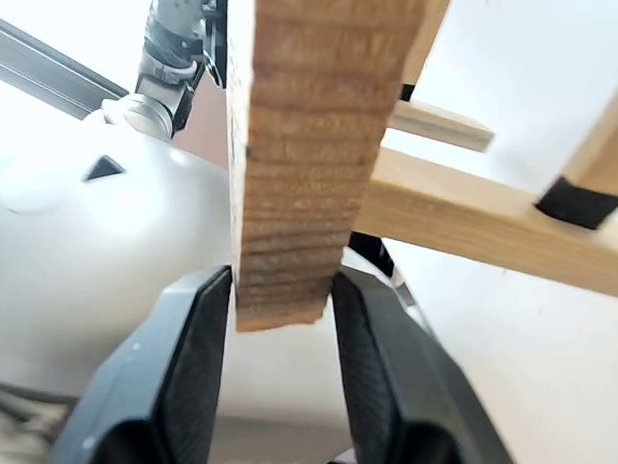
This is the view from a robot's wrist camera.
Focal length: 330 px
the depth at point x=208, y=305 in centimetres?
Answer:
approx. 7.9 centimetres
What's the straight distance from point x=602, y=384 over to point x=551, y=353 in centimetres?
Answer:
approx. 3.1 centimetres
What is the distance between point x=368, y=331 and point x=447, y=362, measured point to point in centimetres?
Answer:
approx. 1.5 centimetres
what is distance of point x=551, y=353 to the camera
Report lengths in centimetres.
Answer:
approx. 21.9 centimetres
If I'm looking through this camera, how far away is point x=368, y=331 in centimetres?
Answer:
approx. 6.8 centimetres
